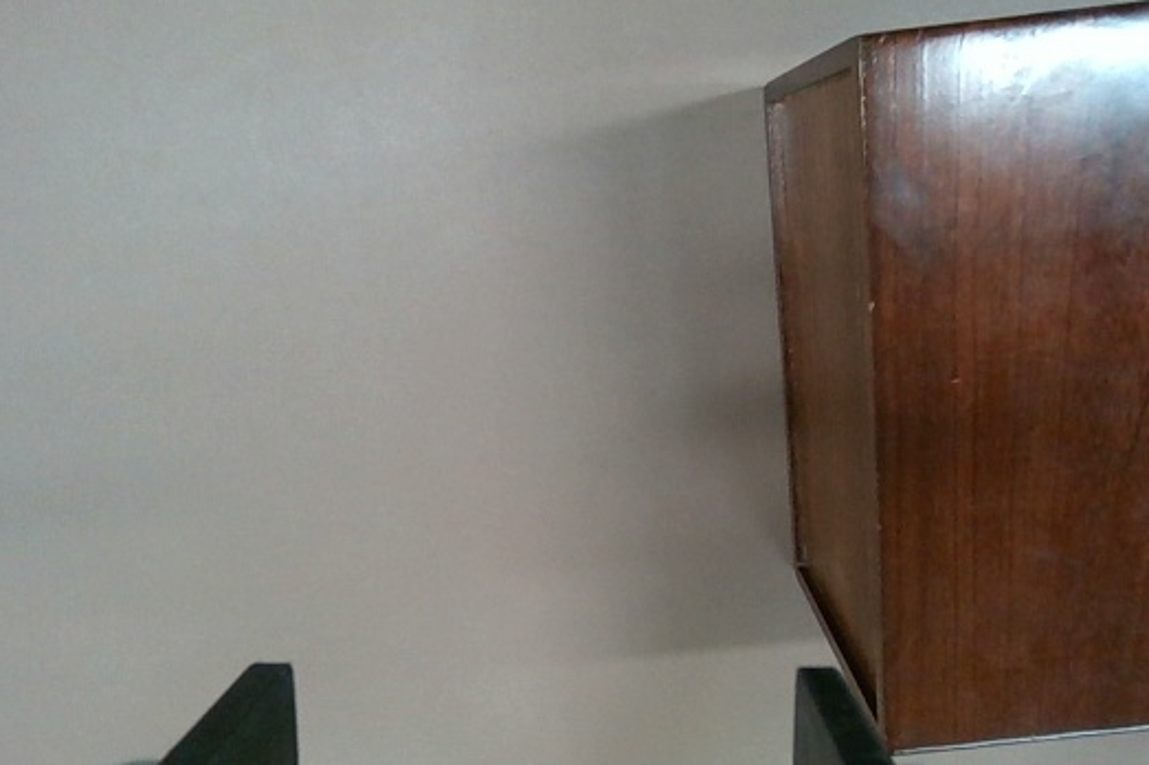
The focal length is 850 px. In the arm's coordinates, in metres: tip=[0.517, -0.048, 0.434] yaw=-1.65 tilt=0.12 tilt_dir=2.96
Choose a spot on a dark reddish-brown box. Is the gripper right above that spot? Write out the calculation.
Dark reddish-brown box: at (1033, 214)
Going straight down, the gripper lands at: (590, 349)
Offset right in the image ≈ 0.199 m
Offset up in the image ≈ 0.089 m
Image right, in the arm's axes = (cos(yaw), sin(yaw)) = (cos(-1.65), sin(-1.65)) = (-0.079, -0.997)
Image up, in the arm's axes = (-sin(yaw), cos(yaw)) = (0.997, -0.079)
Move = offset right · image right + offset up · image up = 0.199 · (-0.079, -0.997) + 0.089 · (0.997, -0.079) = (0.073, -0.205) m
Target = tip + move = (0.517, -0.048) + (0.073, -0.205) = (0.590, -0.253) m
Length of the move = √(0.073² + (-0.205)²) = 0.218 m
Lined up (within 0.02 m)? 0.218 ≥ 0.02, so no
